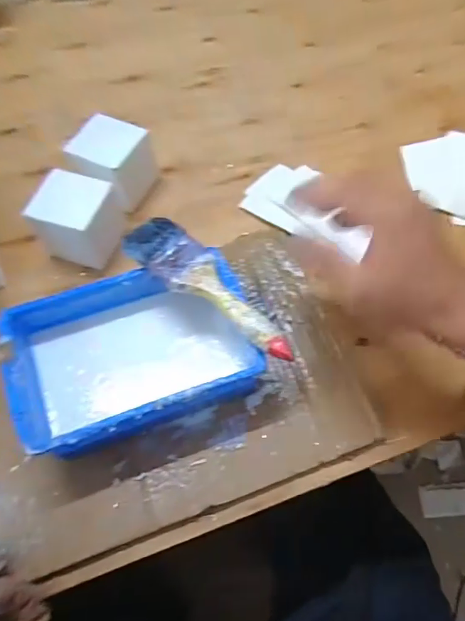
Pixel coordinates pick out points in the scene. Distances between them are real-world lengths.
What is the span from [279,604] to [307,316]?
1.099 feet

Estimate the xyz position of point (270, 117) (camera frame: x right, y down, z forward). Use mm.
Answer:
(54, -255, 657)

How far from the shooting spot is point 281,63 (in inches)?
28.00

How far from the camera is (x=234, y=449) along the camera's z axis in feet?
1.373

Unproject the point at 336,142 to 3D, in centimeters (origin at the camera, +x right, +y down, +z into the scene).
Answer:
(14.0, -21.9, 63.7)

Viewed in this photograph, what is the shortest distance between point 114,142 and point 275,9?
17.00 inches

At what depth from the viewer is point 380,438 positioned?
0.415m

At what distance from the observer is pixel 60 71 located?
69.9 centimetres

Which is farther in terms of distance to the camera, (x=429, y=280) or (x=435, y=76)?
(x=435, y=76)

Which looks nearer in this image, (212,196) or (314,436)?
(314,436)

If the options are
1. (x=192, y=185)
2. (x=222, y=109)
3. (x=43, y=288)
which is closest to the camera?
(x=43, y=288)

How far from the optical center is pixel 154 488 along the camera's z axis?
1.338 ft

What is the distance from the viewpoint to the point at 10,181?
63.2 centimetres

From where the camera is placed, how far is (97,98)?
66.5 cm

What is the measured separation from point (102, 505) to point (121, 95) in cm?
51.8

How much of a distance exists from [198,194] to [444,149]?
305mm

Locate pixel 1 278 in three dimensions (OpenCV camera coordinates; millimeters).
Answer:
(-238, -30, 527)

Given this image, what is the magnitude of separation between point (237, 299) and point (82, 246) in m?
0.184

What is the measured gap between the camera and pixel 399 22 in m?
0.765

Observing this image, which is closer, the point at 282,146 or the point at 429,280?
the point at 429,280

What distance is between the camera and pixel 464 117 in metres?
0.626

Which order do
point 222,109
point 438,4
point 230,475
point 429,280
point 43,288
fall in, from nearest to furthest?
1. point 429,280
2. point 230,475
3. point 43,288
4. point 222,109
5. point 438,4

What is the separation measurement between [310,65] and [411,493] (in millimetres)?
959
